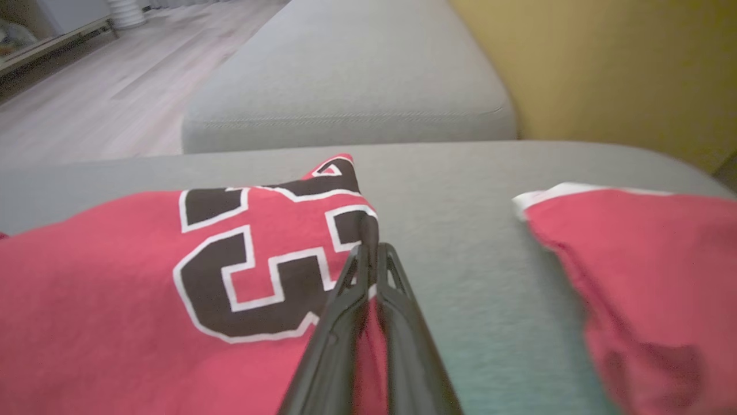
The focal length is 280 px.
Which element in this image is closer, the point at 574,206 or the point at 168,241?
the point at 168,241

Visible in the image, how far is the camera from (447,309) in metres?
0.16

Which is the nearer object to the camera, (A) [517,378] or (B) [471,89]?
(A) [517,378]

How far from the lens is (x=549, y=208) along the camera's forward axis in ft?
0.57

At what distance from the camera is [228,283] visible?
9.5cm

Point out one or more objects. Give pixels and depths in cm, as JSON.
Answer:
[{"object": "garment", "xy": [116, 300], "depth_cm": 10.0}]

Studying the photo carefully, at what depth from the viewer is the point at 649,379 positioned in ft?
0.32

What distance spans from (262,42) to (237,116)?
0.868ft

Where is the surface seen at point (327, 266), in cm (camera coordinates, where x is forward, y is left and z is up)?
(9.8, 1.4, -1.2)

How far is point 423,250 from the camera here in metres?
0.19

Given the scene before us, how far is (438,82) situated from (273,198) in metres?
0.41

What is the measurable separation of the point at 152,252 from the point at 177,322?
0.087 feet

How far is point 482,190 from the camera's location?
0.754 feet

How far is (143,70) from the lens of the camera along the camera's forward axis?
62.20 inches

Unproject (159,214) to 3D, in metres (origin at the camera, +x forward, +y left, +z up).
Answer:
(0.108, 0.081, 0.006)

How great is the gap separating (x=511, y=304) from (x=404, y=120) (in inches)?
12.53

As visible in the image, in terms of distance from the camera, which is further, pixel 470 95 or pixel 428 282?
pixel 470 95

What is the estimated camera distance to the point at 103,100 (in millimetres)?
1341
